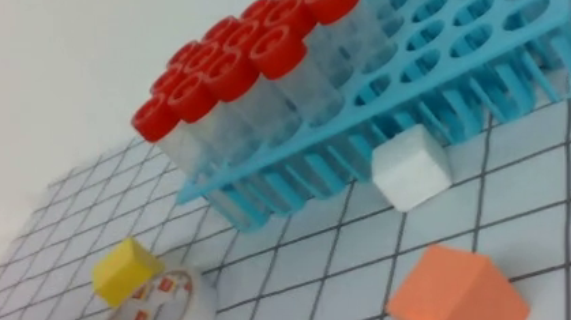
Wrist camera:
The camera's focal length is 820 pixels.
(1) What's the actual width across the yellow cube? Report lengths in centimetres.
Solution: Roughly 4.0 cm.
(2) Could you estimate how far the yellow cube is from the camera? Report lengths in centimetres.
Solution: Its depth is about 52.0 cm.
